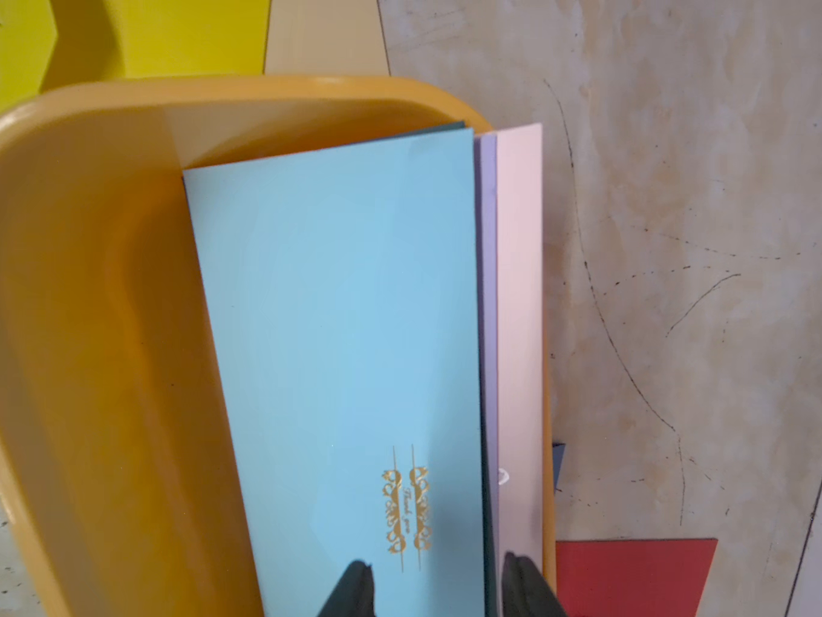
The shallow yellow-orange plastic storage box at x=63, y=286 gets reached by a sideways scan starting at the image centre if the scan goes which way, right or left?
(A) right
(B) left

(B) left

If you ran np.flipud on the photo, which side would the shallow yellow-orange plastic storage box at x=63, y=286 appear on, right or left?
(A) left
(B) right

(A) left

